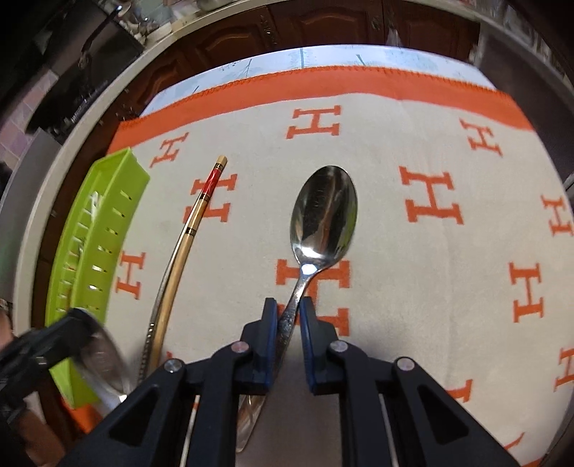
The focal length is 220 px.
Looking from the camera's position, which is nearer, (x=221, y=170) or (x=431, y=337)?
(x=431, y=337)

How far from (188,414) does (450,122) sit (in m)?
0.277

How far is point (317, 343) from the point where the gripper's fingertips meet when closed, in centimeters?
4.9

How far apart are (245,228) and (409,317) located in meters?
0.123

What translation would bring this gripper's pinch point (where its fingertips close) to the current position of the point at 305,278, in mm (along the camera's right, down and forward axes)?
(10, -18, 0)

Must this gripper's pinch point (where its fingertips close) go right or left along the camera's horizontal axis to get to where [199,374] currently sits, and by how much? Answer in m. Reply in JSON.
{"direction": "left", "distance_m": 0.032}

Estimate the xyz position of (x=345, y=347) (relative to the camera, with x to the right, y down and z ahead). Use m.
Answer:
(0.022, 0.039, 0.077)

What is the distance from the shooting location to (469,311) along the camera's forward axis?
9.9 centimetres

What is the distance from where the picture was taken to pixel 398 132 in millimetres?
151

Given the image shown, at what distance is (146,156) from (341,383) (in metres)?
0.315

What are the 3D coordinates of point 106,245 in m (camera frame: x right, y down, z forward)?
(-0.183, -0.002, 0.165)

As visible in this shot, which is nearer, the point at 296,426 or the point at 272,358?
the point at 272,358

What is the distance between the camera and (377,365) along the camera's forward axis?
70 millimetres

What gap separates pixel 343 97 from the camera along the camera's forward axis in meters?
0.179

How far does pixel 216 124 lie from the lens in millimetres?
209

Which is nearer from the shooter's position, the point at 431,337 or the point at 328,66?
the point at 431,337

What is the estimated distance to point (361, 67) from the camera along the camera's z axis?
19.4cm

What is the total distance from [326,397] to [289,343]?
41mm

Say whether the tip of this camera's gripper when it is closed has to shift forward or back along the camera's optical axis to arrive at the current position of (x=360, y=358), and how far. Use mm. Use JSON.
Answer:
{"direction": "back", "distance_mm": 59}

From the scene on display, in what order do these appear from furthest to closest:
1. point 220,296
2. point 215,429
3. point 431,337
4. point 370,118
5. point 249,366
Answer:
point 370,118, point 220,296, point 431,337, point 249,366, point 215,429

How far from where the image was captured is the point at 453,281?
10.8cm

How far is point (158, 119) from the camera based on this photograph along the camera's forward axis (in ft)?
0.855

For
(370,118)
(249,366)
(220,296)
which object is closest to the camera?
(249,366)

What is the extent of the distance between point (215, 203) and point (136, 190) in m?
0.114

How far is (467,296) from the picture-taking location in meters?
0.102

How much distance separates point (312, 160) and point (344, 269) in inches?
3.44

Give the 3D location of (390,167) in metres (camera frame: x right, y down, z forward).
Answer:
(0.076, -0.059, 0.142)
